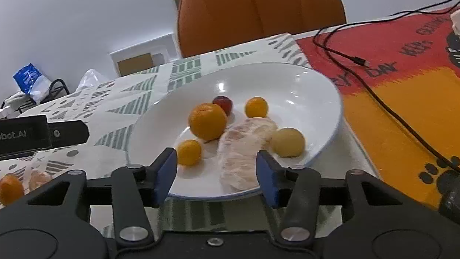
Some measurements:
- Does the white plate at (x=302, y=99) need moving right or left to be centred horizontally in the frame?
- left
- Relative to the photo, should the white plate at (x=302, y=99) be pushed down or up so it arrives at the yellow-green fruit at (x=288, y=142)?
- down
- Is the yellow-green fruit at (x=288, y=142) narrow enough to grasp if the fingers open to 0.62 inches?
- no
